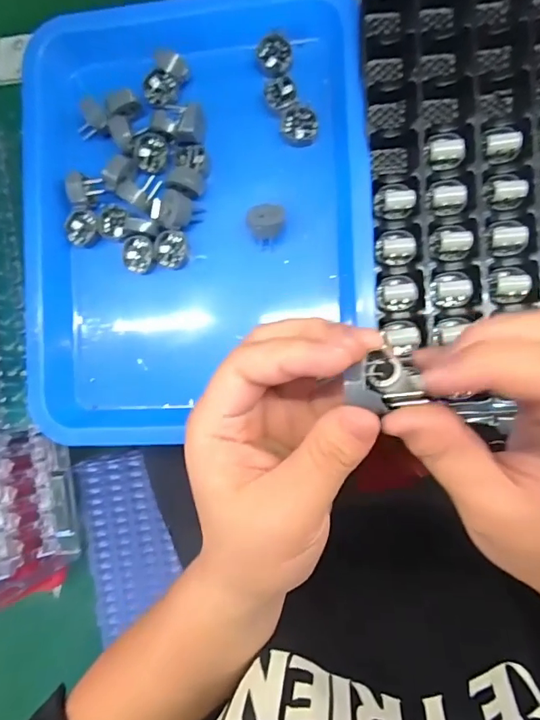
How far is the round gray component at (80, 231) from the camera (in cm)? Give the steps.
Edge pixels: (81, 210), (81, 248)
True size: about 3.1 cm
Apparent size = 248 - 210 = 38 px
Focal length: about 480 px
Depth = focal length * true size / apparent size = 480 * 3.1 / 38 = 39.2 cm
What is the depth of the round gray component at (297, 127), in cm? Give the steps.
Edge pixels: (298, 103), (298, 146)
True size: about 3.3 cm
Apparent size = 146 - 103 = 43 px
Depth = focal length * true size / apparent size = 480 * 3.3 / 43 = 36.8 cm
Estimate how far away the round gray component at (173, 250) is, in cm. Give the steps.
Edge pixels: (171, 230), (171, 269)
True size: about 3.1 cm
Apparent size = 269 - 230 = 39 px
Depth = focal length * true size / apparent size = 480 * 3.1 / 39 = 38.2 cm
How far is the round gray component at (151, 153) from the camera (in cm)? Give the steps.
Edge pixels: (150, 131), (150, 175)
True size: about 3.5 cm
Apparent size = 175 - 131 = 44 px
Depth = focal length * true size / apparent size = 480 * 3.5 / 44 = 38.2 cm
